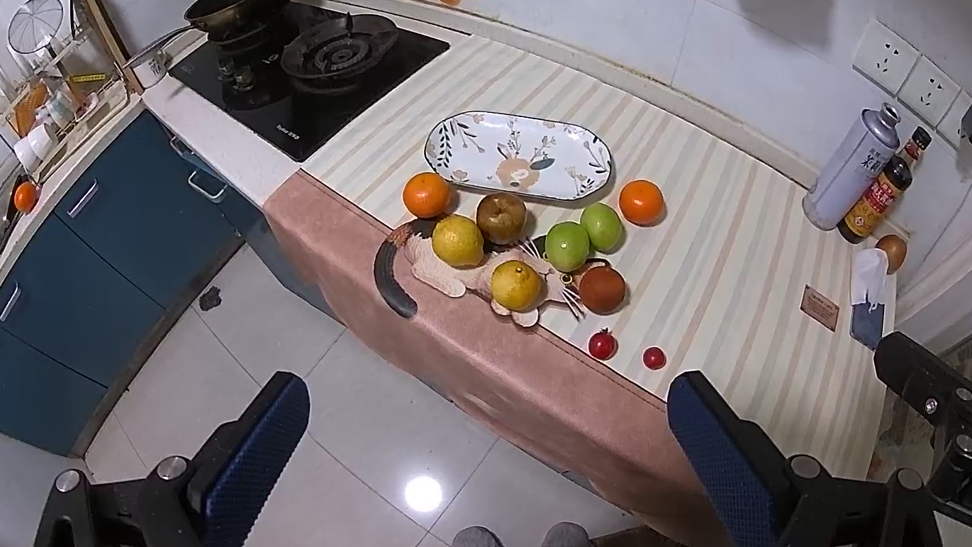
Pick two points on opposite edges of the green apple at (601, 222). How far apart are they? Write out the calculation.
Physical size: about 6.1 cm
Edge pixels: (592, 204), (613, 247)
Size in the image = sqrt((613 - 592)^2 + (247 - 204)^2) = 48 px
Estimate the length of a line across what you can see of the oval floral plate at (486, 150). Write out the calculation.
Physical size: about 28.2 cm
Edge pixels: (426, 142), (611, 168)
Size in the image = sqrt((611 - 426)^2 + (168 - 142)^2) = 187 px
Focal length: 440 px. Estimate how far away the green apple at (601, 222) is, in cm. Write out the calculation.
Depth = focal length * physical size / size in the image = 440 * 6.1 / 48 = 55.9 cm
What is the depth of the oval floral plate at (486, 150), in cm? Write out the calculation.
Depth = focal length * physical size / size in the image = 440 * 28.2 / 187 = 66.4 cm
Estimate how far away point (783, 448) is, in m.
0.410
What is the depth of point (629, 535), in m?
0.872
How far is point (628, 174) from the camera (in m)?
0.642
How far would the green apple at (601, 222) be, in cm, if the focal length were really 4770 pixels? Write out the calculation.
Depth = focal length * physical size / size in the image = 4770 * 6.1 / 48 = 606.2 cm
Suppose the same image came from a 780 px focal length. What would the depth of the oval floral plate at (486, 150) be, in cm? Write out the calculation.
Depth = focal length * physical size / size in the image = 780 * 28.2 / 187 = 117.6 cm
